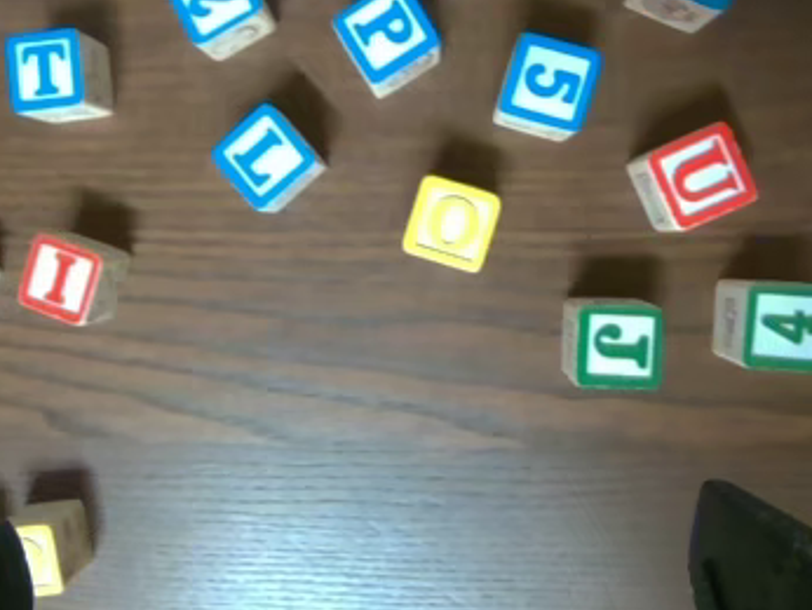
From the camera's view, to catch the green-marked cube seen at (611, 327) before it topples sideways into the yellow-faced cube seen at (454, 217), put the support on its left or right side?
left
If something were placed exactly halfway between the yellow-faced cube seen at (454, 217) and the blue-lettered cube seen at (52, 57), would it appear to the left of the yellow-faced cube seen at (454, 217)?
yes
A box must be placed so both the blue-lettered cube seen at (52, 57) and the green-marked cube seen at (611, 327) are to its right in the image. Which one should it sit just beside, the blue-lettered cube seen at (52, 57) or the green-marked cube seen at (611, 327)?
the blue-lettered cube
